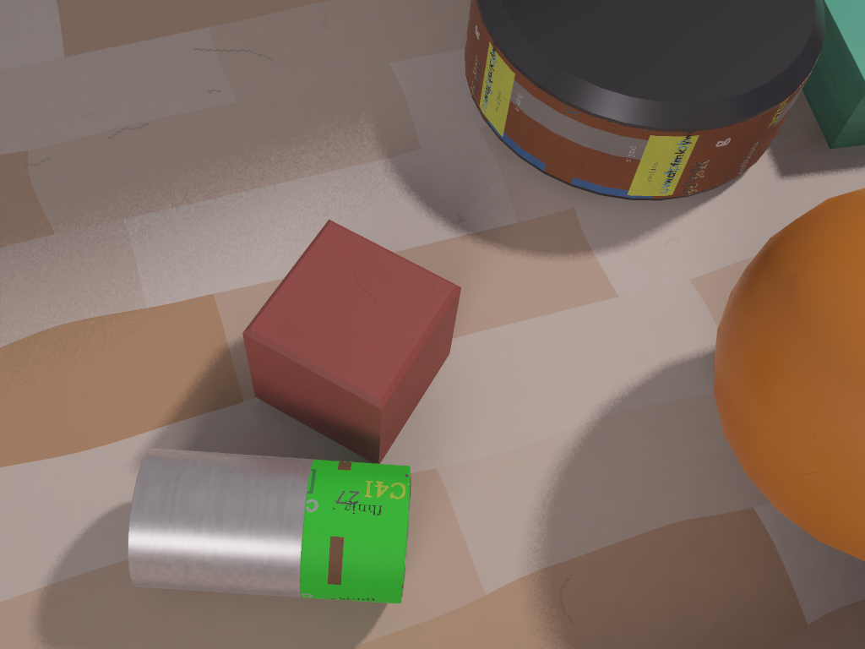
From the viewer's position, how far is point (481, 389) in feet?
0.75

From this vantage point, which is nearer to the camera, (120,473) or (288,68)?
(120,473)

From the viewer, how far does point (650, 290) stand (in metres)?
0.24

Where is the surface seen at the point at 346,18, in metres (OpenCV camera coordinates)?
(-0.023, -0.083, 0.281)

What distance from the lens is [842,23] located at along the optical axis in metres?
0.26

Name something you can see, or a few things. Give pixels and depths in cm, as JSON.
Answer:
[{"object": "block", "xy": [351, 340], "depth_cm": 19.8}]

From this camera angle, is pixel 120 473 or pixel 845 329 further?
pixel 120 473

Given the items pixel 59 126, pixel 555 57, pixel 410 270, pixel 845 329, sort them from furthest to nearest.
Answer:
pixel 59 126
pixel 555 57
pixel 410 270
pixel 845 329

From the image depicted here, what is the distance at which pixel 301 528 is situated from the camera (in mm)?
186

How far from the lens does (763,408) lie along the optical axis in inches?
7.29

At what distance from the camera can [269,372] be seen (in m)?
0.21

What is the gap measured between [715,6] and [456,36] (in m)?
0.07

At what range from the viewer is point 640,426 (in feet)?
0.75

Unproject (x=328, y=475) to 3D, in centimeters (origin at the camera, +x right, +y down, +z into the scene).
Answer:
(-1.9, 2.8, 19.2)

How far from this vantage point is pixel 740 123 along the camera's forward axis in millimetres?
233

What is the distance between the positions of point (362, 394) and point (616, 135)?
0.286 ft

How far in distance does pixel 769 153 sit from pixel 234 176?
137mm
